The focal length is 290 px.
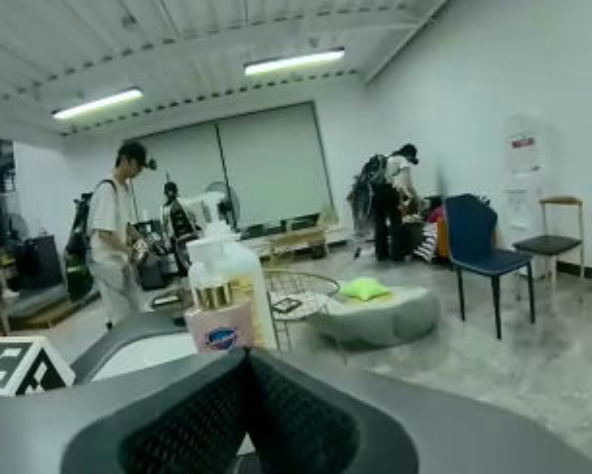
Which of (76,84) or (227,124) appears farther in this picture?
(227,124)

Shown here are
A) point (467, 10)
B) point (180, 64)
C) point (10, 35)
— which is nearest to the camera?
point (10, 35)

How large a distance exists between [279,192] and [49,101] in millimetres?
3537

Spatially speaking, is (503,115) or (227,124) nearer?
(503,115)

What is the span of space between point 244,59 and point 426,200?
306.4 centimetres

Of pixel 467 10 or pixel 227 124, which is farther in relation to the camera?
pixel 227 124

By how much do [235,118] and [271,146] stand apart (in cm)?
74.2

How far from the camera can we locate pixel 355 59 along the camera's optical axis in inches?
159.47

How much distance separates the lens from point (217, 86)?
4.026 meters

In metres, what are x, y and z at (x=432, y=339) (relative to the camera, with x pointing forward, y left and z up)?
(1.857, -0.908, -0.680)

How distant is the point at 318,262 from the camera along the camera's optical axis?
4074mm

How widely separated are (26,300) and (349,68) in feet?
20.251

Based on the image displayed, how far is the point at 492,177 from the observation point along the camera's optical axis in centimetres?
273.2

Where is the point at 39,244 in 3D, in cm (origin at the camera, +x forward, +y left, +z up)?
(349.7, 392.2, -20.3)

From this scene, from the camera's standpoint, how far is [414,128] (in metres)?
3.856

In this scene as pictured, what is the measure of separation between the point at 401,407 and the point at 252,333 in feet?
0.859

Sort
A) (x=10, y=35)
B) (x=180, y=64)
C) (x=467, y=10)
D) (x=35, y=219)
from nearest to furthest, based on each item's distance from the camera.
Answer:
(x=10, y=35)
(x=467, y=10)
(x=180, y=64)
(x=35, y=219)

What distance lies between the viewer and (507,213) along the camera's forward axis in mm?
2386

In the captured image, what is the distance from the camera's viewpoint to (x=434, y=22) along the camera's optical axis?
282.2cm

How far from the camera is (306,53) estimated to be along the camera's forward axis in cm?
295.7

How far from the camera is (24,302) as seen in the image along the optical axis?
305.3 cm

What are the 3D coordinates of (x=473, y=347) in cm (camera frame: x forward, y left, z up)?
(166.1, -109.2, -68.1)

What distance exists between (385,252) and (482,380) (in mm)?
2373
